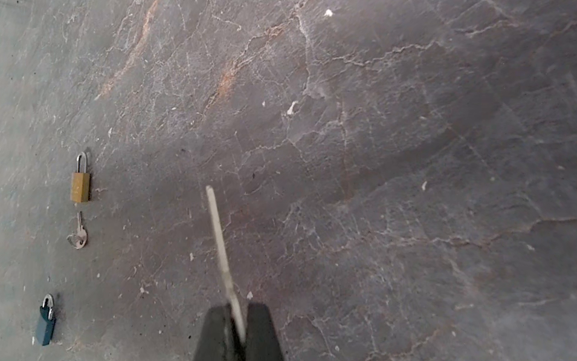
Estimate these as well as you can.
> Point to a small blue padlock.
(45, 320)
> Does this frame include the brass padlock? Answer yes or no.
yes
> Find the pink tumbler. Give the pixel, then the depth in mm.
no pink tumbler in this image
